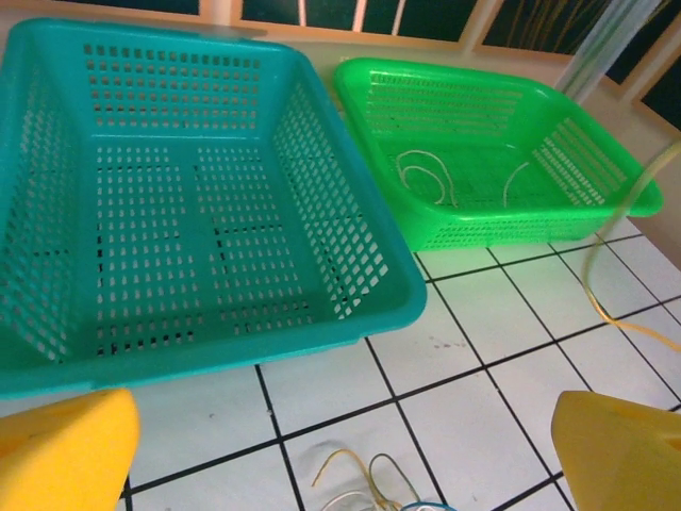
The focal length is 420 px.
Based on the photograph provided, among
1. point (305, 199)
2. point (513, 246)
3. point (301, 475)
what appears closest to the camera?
point (301, 475)

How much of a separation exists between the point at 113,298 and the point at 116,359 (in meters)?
0.15

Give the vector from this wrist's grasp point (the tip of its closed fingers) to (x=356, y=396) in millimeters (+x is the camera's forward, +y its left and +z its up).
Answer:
(243, -13, -77)

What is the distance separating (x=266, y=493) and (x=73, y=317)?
18.5 centimetres

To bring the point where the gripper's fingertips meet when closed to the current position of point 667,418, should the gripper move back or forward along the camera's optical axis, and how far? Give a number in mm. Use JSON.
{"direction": "back", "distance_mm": 18}

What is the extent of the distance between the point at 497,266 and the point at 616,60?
0.47 m

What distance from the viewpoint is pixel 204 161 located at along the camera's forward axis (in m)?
0.45

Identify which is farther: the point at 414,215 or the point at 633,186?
the point at 633,186

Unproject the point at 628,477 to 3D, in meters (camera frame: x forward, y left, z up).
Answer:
(0.072, -0.050, -0.038)

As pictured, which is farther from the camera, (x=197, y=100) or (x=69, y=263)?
(x=197, y=100)

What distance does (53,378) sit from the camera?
0.19 m

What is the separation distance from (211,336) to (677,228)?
68.2cm

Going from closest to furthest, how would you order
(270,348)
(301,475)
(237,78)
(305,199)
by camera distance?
(270,348), (301,475), (305,199), (237,78)

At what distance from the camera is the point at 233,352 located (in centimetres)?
22.1

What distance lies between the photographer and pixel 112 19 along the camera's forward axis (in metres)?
0.40

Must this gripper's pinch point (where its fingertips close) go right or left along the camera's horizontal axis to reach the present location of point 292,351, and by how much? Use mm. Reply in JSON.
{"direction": "left", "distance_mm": 27}

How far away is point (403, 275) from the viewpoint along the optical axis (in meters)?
0.29

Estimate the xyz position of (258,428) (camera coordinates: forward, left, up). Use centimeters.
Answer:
(30.2, 5.8, -12.3)

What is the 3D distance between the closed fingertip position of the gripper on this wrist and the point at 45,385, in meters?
0.17

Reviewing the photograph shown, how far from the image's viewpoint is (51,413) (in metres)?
0.08

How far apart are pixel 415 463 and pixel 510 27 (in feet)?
1.95

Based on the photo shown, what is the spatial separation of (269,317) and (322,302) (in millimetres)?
49

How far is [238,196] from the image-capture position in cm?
43.4

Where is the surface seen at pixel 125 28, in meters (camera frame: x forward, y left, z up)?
(0.389, 0.199, 0.214)

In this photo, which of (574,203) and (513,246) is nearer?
(513,246)

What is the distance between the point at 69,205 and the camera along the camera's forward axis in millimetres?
346

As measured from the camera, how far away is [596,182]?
0.56m
